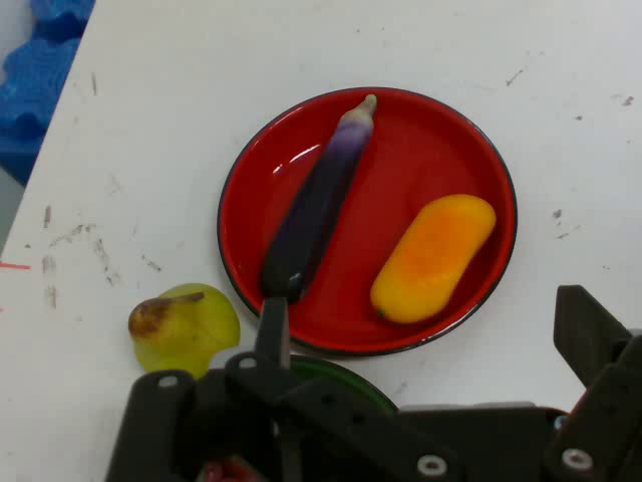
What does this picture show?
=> A black gripper is over a scuffed white surface holding a red plate with an eggplant and a yellow-orange mango-like fruit, with a greenish-yellow fruit and a partly hidden green dish nearby.
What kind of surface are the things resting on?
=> They are on a white surface with dark scuffs and scratches.
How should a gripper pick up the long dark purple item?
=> Close the fingers gently across its narrow width near the middle, then lift it straight up.
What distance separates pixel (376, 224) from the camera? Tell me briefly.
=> Looks like 0.501m.
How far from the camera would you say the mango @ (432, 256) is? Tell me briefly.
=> About 0.442m from the camera.
